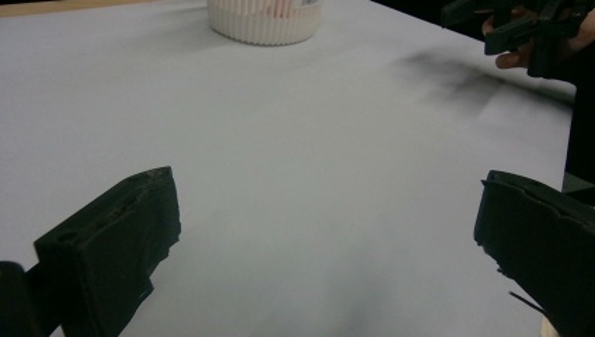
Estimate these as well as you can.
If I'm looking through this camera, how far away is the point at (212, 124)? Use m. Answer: 0.235 m.
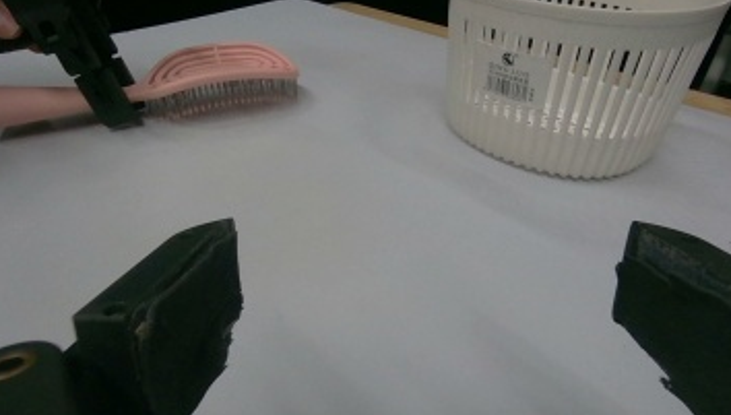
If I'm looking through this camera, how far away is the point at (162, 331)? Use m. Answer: 0.064 m.
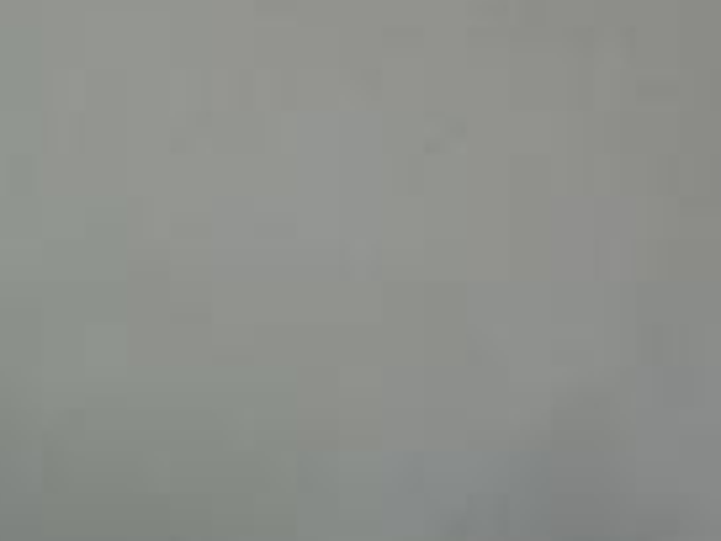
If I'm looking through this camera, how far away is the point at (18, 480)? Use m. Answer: 0.152 m.
